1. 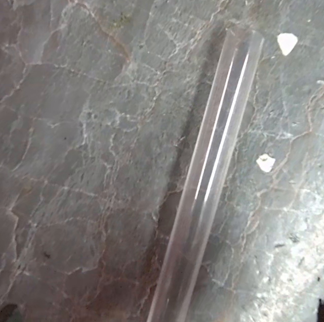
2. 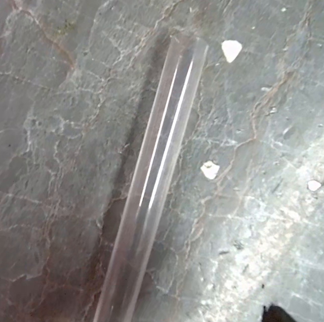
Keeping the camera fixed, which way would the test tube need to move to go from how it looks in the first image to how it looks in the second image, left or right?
Left
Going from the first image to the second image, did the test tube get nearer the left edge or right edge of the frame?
Left edge
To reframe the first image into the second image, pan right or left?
Right
